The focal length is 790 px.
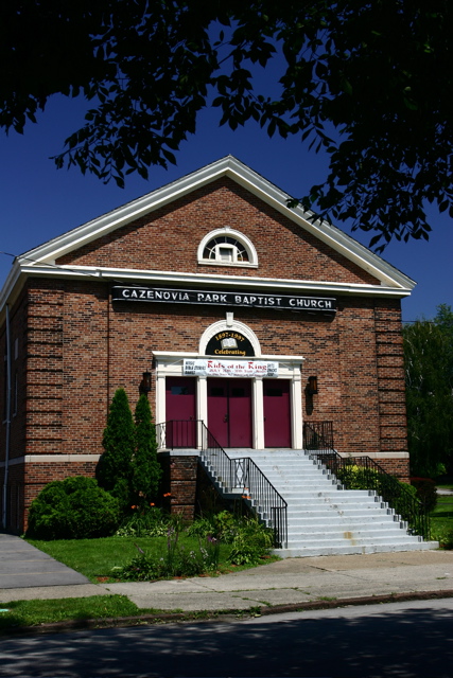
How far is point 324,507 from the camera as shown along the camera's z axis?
61.3 ft

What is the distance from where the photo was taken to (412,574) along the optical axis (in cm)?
1359

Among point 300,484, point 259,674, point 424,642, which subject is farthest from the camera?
point 300,484

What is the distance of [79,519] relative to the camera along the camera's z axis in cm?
1839

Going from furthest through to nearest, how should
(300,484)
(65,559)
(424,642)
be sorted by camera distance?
(300,484), (65,559), (424,642)

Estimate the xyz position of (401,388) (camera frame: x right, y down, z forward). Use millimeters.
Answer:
(5393, 1520, 24406)

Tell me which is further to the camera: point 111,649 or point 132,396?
point 132,396

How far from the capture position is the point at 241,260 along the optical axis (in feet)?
77.6

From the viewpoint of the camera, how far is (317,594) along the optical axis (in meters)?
11.5

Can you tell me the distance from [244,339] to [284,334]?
4.26 ft

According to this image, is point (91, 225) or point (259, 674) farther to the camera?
point (91, 225)

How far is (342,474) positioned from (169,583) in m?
9.00

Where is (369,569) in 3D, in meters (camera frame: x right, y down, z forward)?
(2.59, 4.18, 14.35)

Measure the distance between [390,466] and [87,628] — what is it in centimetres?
1560

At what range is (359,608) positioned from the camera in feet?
35.3

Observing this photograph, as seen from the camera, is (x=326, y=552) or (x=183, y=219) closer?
(x=326, y=552)

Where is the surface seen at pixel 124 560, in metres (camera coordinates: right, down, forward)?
(-1.87, 4.08, 14.55)

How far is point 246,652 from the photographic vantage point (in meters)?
7.79

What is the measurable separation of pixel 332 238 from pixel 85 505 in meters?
11.1

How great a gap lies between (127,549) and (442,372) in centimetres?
3851

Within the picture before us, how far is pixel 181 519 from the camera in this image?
1953 cm

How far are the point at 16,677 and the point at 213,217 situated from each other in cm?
1790

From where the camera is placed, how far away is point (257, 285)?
23109mm
